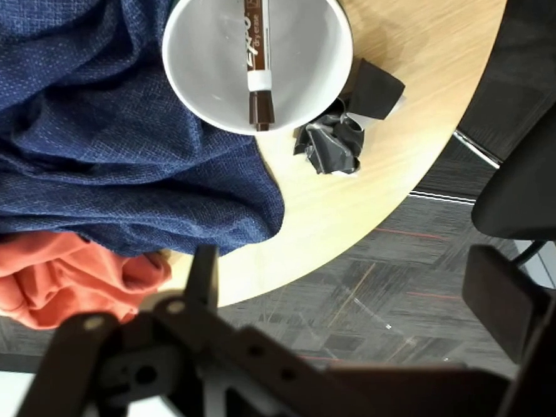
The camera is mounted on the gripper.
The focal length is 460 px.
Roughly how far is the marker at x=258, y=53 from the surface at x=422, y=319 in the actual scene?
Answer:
Around 90.2 inches
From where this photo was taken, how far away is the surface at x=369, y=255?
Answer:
Around 75.4 inches
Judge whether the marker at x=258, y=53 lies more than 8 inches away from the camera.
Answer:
Yes
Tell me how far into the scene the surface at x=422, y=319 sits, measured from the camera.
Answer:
Around 93.3 inches
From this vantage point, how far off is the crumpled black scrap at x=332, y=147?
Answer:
Around 16.5 inches
